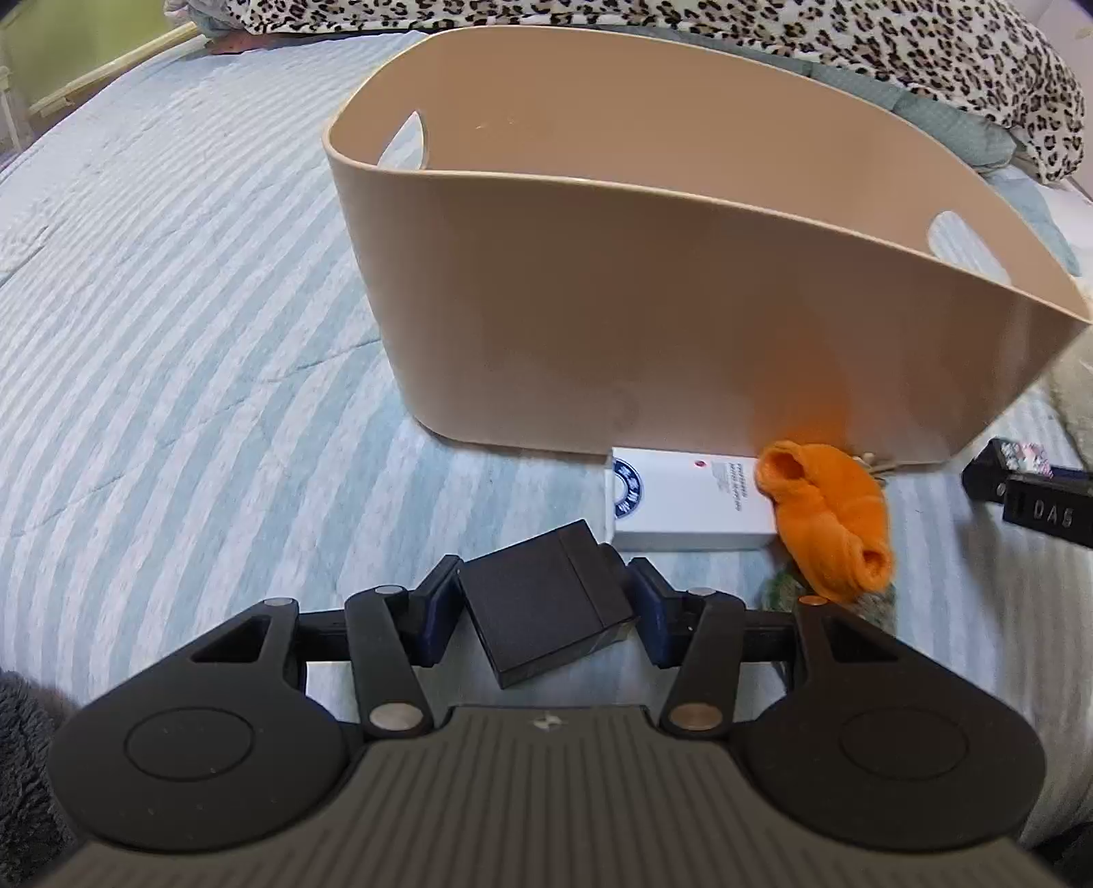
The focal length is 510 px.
The 3D distance between the orange sock seen at [829, 518] and the tilted black box seen at [546, 607] comes to 9.6 centimetres.
The width across the white box seen at [683, 505] works out to 3.5 centimetres.
From the white box seen at [683, 505] to the beige basket seen at [683, 328] it is 6.6 centimetres.
